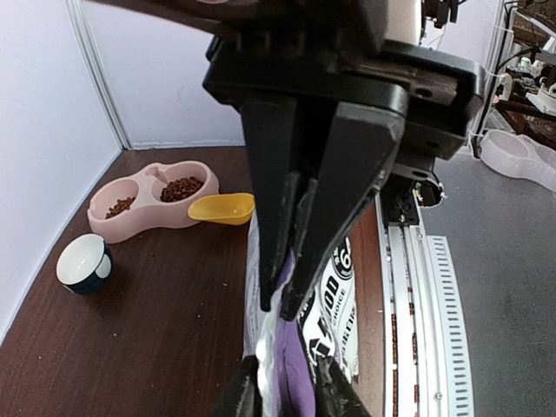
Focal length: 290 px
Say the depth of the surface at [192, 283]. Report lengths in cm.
about 45.8 cm
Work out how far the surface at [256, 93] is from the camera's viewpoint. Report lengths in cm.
about 9.1 cm
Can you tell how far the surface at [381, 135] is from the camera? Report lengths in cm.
about 7.9 cm
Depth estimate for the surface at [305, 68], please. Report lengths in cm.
about 8.4 cm
